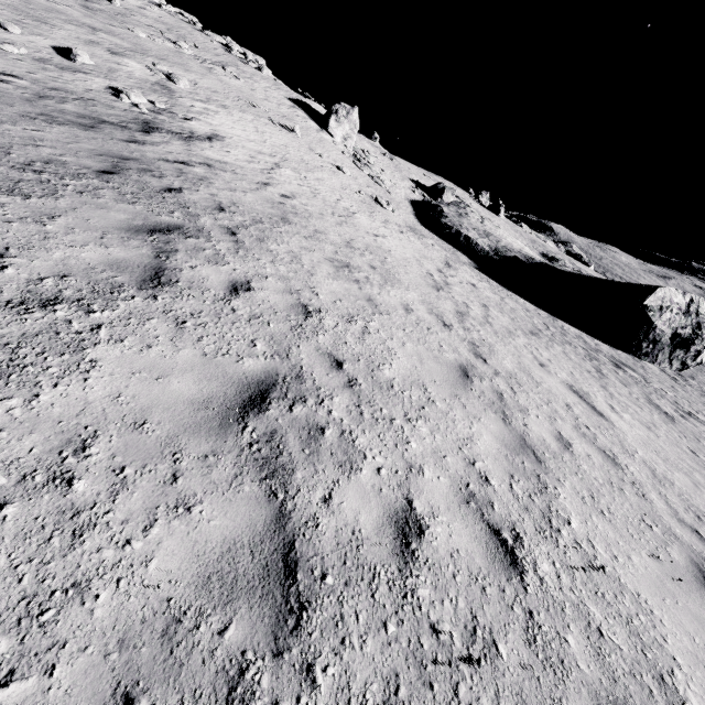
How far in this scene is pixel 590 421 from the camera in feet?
23.9

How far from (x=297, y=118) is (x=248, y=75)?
717 cm

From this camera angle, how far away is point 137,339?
12.2ft

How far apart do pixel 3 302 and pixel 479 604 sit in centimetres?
507

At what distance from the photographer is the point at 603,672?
8.96 ft

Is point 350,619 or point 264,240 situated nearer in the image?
point 350,619

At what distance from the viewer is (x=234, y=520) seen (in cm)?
261

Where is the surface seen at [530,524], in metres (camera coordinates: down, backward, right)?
(1.86, -3.81, 1.92)

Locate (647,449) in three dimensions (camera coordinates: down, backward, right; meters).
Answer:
(2.03, -7.34, 6.14)

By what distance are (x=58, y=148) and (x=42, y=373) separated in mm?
7131

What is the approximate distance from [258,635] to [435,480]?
218 cm

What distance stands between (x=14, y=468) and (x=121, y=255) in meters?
3.47

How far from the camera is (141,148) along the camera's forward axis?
9891 mm

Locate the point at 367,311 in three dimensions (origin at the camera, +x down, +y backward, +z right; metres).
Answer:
(-0.81, -6.94, 0.29)

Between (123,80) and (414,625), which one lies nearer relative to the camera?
(414,625)

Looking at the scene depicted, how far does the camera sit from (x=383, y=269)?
34.0ft

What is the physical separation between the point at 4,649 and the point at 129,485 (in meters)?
0.96

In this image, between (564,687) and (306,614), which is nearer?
(306,614)

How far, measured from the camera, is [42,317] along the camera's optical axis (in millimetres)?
3439

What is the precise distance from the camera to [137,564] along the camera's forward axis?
7.13ft

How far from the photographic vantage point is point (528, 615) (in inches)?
114

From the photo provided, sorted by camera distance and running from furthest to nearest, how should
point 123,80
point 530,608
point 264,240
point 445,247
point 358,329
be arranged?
point 445,247
point 123,80
point 264,240
point 358,329
point 530,608

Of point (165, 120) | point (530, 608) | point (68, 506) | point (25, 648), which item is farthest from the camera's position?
point (165, 120)
